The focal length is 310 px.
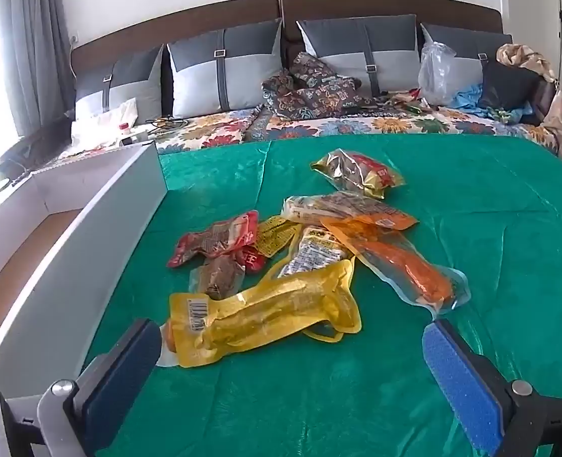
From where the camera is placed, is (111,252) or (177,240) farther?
(177,240)

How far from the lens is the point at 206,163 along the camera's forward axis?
64.3 centimetres

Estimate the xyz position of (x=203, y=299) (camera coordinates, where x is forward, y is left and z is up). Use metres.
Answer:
(0.264, 0.069, -0.062)

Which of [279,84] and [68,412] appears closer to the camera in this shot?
[68,412]

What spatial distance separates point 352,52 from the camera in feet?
4.084

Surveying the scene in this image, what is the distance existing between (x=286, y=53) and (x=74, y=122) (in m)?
1.217

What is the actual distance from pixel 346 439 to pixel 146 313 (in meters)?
0.235

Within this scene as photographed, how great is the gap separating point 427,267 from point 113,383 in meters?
0.285

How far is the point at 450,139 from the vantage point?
25.21 inches

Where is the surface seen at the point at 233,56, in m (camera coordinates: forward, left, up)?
(1.274, 0.223, 0.802)

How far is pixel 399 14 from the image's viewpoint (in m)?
1.232

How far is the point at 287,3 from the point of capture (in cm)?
128.0

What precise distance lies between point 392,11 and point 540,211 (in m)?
1.392

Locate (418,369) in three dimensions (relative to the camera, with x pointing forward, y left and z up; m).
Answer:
(0.218, -0.113, -0.116)

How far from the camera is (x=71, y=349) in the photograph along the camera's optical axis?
0.774 ft

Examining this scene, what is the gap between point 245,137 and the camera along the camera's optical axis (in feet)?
3.308

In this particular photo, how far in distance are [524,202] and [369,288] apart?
0.343 metres

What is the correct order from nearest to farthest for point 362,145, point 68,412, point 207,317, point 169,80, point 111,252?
point 68,412, point 207,317, point 111,252, point 362,145, point 169,80

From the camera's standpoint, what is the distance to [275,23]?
1288 millimetres

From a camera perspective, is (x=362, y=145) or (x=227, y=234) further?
(x=362, y=145)

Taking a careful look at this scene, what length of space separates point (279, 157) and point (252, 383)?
1.564 ft

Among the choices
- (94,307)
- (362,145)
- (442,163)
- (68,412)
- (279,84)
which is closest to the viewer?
(68,412)

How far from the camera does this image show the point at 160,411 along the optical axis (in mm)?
209
